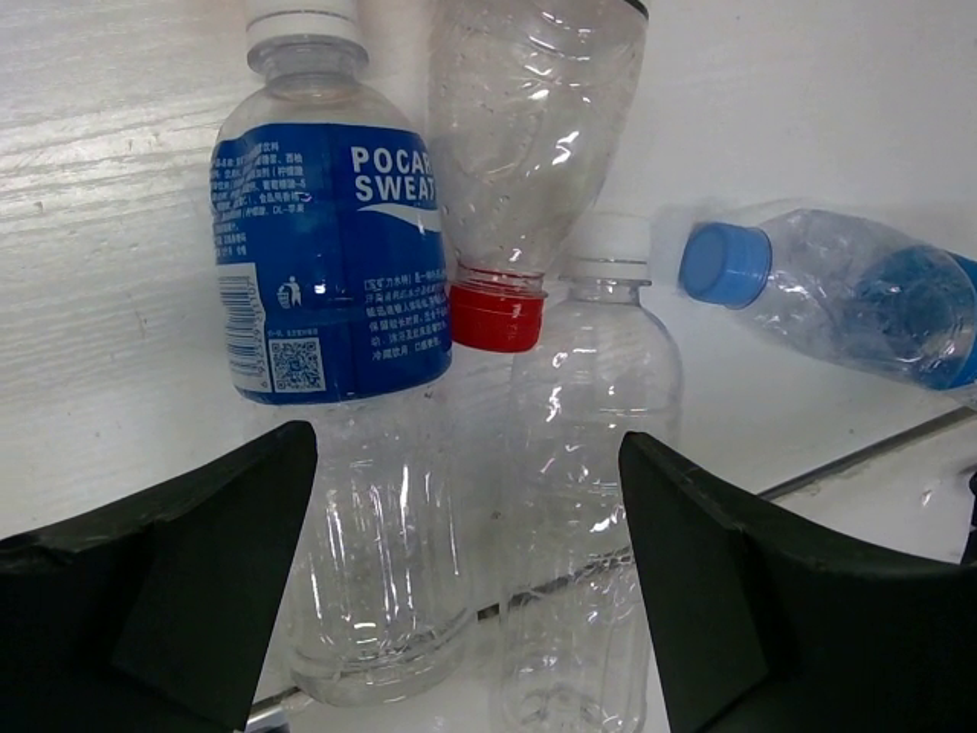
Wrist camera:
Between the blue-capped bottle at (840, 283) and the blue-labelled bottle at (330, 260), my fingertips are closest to the blue-labelled bottle.
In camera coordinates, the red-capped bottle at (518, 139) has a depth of 17.2 centimetres.
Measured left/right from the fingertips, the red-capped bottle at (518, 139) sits 1.4 centimetres right.
